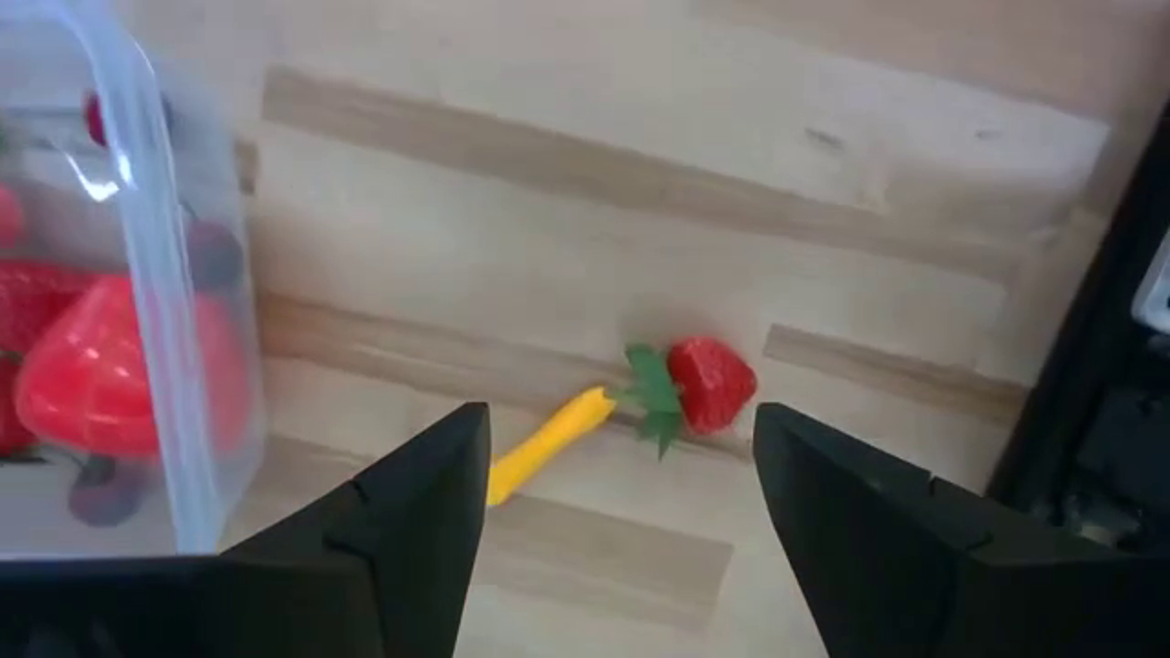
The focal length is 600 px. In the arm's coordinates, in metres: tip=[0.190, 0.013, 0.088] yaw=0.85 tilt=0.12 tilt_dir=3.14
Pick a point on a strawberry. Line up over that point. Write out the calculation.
Strawberry: at (42, 286)
Going straight down, the gripper lands at: (638, 304)
Error right in the image ~ -0.194 m
Error up in the image ~ 0.009 m
Image right, in the arm's axes = (cos(yaw), sin(yaw)) = (cos(0.85), sin(0.85)) = (0.660, 0.751)
Image up, in the arm's axes = (-sin(yaw), cos(yaw)) = (-0.751, 0.660)
Move = error right * image right + error up * image up = -0.194 * (0.660, 0.751) + 0.009 * (-0.751, 0.660) = (-0.135, -0.140) m
Goal = tip + move = (0.190, 0.013) + (-0.135, -0.140) = (0.055, -0.127) m
Length of the move = sqrt((-0.135)**2 + (-0.140)**2) = 0.194 m
Lined up before moving (within 0.02 m)? 0.194 >= 0.02, so no
